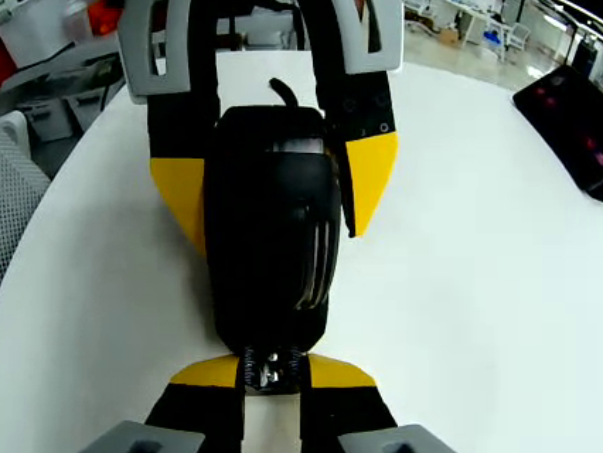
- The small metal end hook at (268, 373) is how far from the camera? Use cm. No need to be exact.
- Around 11 centimeters.
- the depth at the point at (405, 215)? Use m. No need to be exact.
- Around 0.20 meters.
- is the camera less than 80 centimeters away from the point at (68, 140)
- No.
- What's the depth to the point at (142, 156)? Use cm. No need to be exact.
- Around 22 centimeters.
